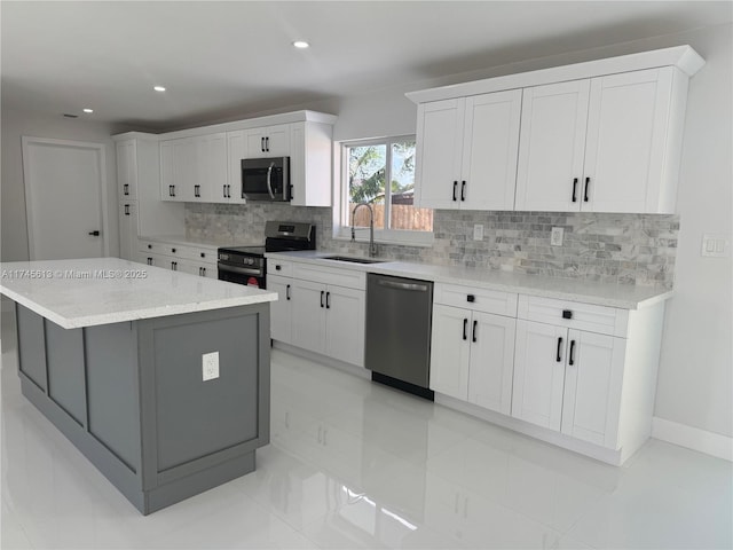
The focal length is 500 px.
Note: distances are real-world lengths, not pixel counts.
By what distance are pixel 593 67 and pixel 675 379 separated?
187 cm

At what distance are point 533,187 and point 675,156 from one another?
757 millimetres

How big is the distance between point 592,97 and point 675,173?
2.06 feet

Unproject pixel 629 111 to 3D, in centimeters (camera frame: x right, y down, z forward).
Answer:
(141, -88, 268)

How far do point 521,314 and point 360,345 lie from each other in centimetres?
136

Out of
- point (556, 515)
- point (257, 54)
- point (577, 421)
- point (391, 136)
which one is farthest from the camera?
point (391, 136)

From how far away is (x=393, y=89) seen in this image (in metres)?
4.17

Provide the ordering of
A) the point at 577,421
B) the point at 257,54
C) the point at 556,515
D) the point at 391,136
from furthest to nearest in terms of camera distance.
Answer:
the point at 391,136 > the point at 257,54 > the point at 577,421 > the point at 556,515

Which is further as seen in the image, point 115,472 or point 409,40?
point 409,40

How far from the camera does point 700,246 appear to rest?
281 cm

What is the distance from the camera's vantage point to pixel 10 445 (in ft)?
8.96

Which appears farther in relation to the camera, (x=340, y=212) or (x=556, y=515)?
(x=340, y=212)

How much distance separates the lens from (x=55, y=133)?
6.03 metres

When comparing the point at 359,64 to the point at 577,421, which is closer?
the point at 577,421

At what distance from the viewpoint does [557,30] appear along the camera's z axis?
2.81 metres

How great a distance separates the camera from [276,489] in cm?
239

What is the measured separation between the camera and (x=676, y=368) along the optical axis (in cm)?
295

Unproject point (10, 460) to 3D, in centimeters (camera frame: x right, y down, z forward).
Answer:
(-184, 96, 257)

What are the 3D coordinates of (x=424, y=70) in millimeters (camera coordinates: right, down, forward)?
(427, -1510, 3680)

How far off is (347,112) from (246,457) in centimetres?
318

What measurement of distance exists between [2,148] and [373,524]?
5966 millimetres

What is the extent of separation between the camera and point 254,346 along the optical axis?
8.09ft

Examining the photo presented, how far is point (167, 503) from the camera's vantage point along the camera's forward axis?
2.23 m
